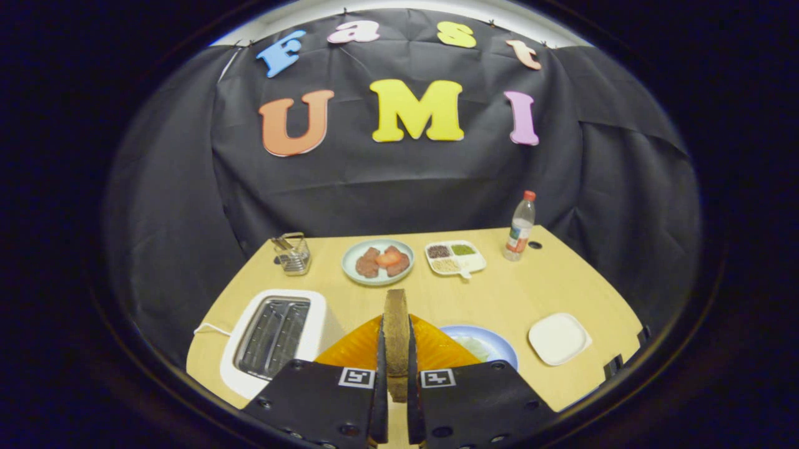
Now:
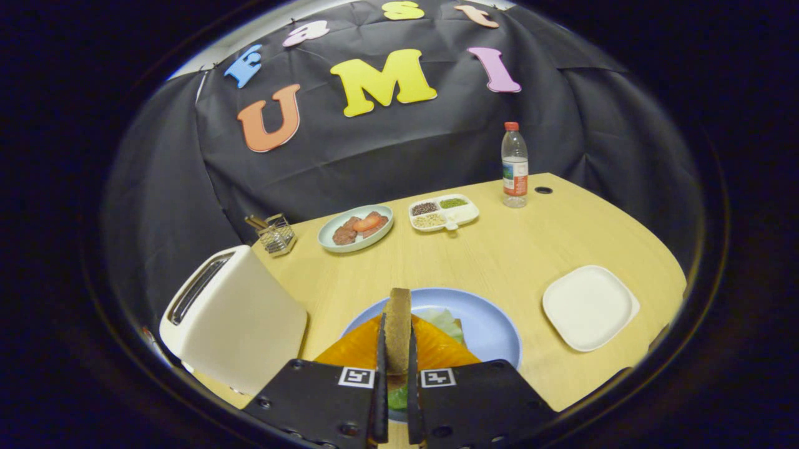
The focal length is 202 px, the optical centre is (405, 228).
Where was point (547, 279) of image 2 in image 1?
[532, 320]
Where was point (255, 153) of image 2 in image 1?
[270, 155]
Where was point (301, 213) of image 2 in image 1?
[309, 228]
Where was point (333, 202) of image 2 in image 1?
[343, 223]
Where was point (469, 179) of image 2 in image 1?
[471, 223]
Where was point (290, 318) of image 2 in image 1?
hidden
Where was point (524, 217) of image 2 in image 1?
[519, 270]
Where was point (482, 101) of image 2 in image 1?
[501, 150]
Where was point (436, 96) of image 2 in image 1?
[462, 138]
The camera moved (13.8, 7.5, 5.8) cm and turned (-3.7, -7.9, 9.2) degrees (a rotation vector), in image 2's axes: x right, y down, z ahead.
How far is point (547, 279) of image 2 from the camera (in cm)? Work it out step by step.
In image 1: (532, 320)
Lens distortion: too large to triangulate
Estimated depth ≈ 23.0 cm
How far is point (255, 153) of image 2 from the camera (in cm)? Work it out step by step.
In image 1: (270, 155)
Lens distortion: too large to triangulate
Estimated depth ≈ 62.0 cm
